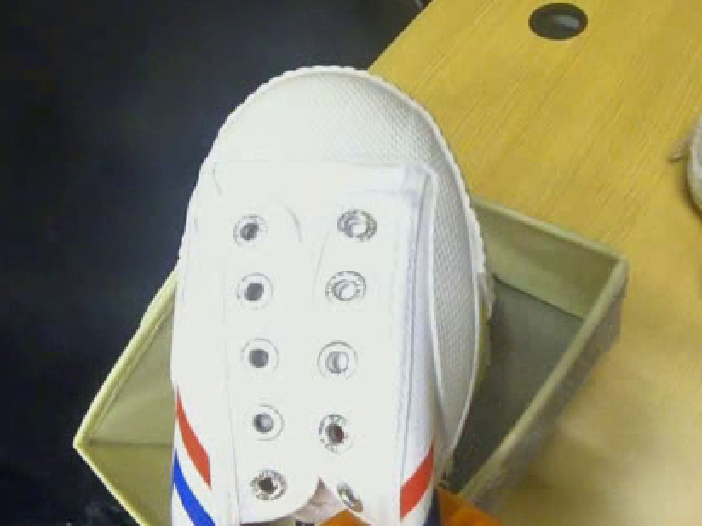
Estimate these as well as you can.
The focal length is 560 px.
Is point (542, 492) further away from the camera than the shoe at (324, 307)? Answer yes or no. Yes.
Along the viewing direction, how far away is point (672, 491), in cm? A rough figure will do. 28
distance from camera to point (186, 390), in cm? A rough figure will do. 13
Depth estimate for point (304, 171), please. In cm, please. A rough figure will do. 13
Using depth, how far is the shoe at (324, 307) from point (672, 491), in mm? 301
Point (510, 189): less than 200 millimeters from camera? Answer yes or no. No.
